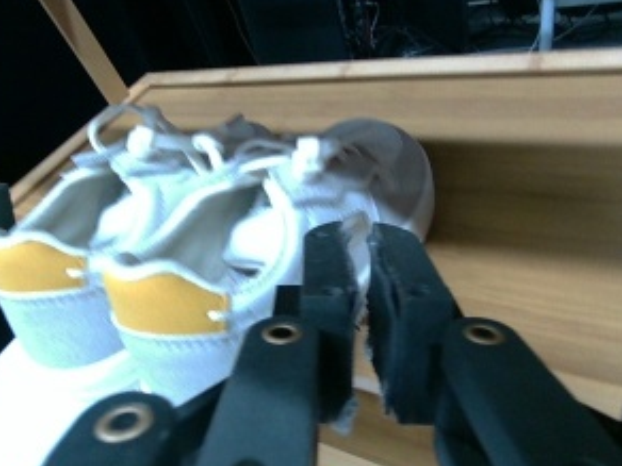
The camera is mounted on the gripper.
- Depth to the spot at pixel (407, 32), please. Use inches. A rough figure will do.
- 76 inches
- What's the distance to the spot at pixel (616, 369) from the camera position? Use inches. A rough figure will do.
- 6 inches
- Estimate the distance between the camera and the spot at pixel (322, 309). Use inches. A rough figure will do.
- 3 inches
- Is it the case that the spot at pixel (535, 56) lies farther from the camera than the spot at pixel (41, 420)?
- no
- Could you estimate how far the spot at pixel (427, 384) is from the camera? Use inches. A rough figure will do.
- 3 inches
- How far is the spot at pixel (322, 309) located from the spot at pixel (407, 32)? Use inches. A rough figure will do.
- 82 inches
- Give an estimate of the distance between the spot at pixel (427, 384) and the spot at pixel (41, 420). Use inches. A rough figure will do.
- 18 inches
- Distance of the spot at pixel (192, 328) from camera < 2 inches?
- no
